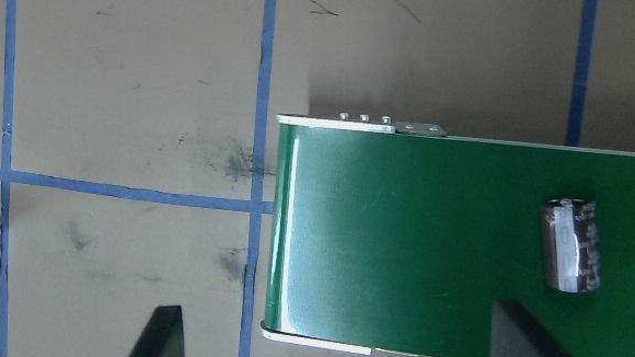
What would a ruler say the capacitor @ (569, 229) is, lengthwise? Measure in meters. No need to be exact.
0.06 meters.

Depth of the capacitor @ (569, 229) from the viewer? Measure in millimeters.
316 millimeters.

